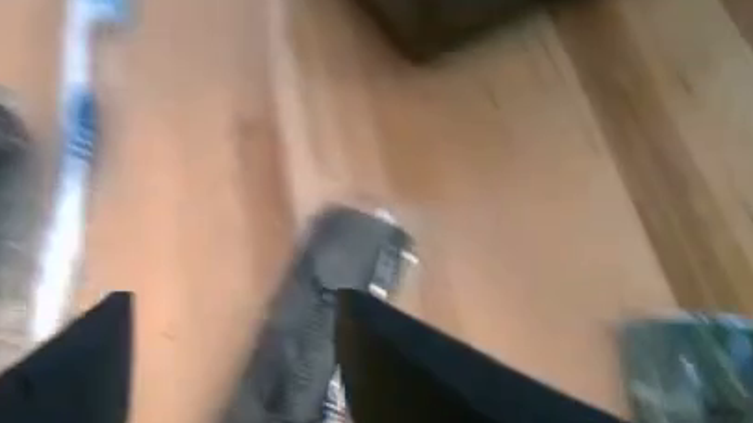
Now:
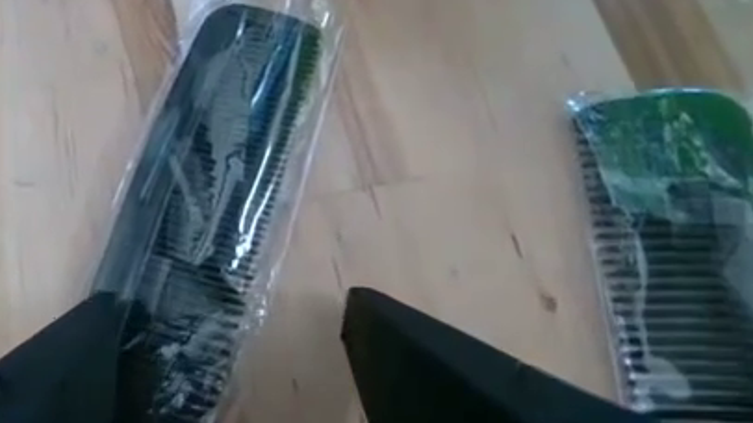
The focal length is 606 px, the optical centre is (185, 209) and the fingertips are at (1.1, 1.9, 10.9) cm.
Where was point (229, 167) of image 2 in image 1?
[328, 348]
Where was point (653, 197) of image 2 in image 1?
[688, 411]
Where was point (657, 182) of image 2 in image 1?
[692, 398]
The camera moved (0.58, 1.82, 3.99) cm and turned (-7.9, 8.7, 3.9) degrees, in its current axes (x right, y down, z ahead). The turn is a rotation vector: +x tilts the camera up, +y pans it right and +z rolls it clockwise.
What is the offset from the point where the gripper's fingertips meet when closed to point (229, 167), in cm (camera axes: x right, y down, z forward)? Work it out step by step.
Same point in image 1: (328, 348)
Lens distortion: small
Corrected for the turn = (328, 348) rotated by (7.9, -8.7, -3.9) degrees = (237, 253)
Shift in y = 253 − 167 = 86 px
Pixels from centre = 253 − 209 = 44 px
Depth = (focal length × move down − pixels from centre × move ahead) / shift = (606 × 1.82 − 44 × 3.99) / 86 = (1102.92 − 175.56) / 86 = 927.36 / 86 = 10.8 cm
Right of the camera = (x − centre x) × depth / focal length = (229 − 185) × 10.8 / 606 = 0.8 cm
Down from the camera = (y − centre y) × depth / focal length = (167 − 209) × 10.8 / 606 = -0.7 cm
From the fingertips = (right, down, depth) − fingertips = (0.8, -0.7, 10.8) − (1.1, 1.9, 10.9) = (-0.3, -2.6, -0.1) cm
Would closing now pinch that exact spot? no
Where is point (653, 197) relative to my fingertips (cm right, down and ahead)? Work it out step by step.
Same point in image 1: (688, 411)
Lens distortion: small
Corrected for the turn = (688, 411) rotated by (7.9, -8.7, -3.9) degrees = (545, 279)
Shift in x = 545 − 653 = -108 px
Pixels from centre = 545 − 185 = 360 px
Depth = (focal length × move right − pixels from centre × move ahead) / shift = (606 × 0.58 − 360 × 3.99) / (-108) = (351.48 − 1436.4) / (-108) = -1084.92 / (-108) = 10.0 cm
Right of the camera = (x − centre x) × depth / focal length = (653 − 185) × 10.0 / 606 = 7.7 cm
Down from the camera = (y − centre y) × depth / focal length = (197 − 209) × 10.0 / 606 = -0.2 cm
From the fingertips = (right, down, depth) − fingertips = (7.7, -0.2, 10.0) − (1.1, 1.9, 10.9) = (6.6, -2.1, -0.9) cm
Would closing now pinch that exact spot? no
